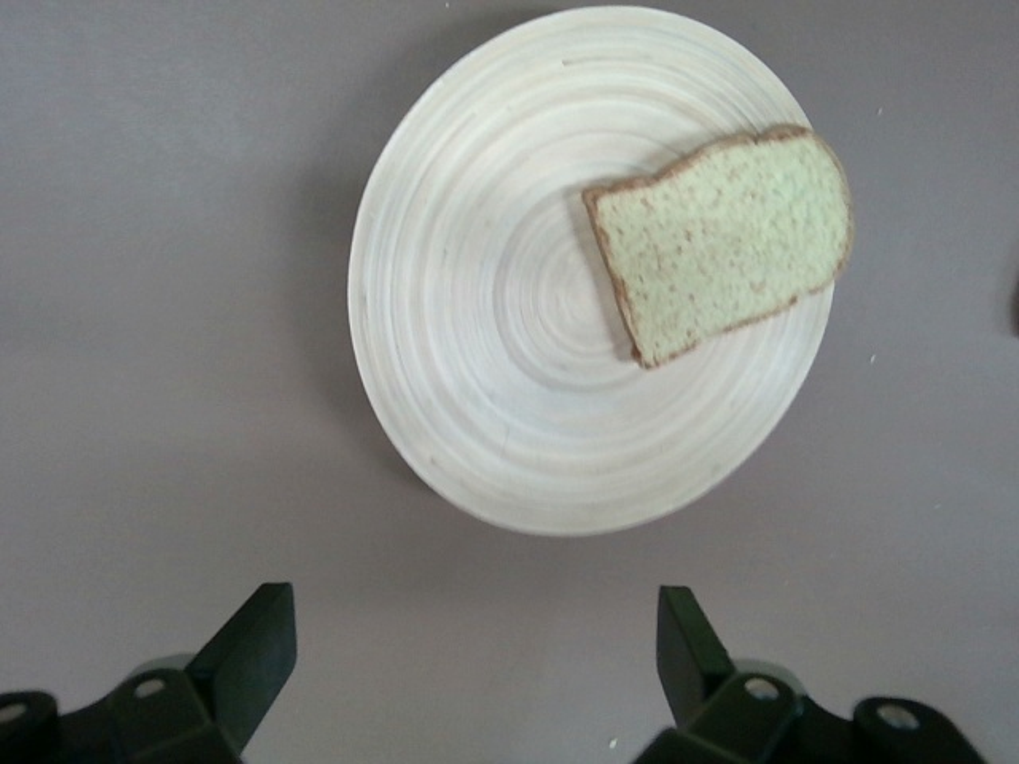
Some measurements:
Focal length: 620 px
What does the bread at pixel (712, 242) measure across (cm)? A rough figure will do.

Roughly 14 centimetres.

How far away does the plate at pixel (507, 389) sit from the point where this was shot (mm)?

Roughly 387 millimetres from the viewpoint.

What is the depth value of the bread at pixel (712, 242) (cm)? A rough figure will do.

The depth is 37 centimetres.

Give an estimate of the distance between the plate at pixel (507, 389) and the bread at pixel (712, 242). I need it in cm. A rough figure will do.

Best guess: 15 centimetres.

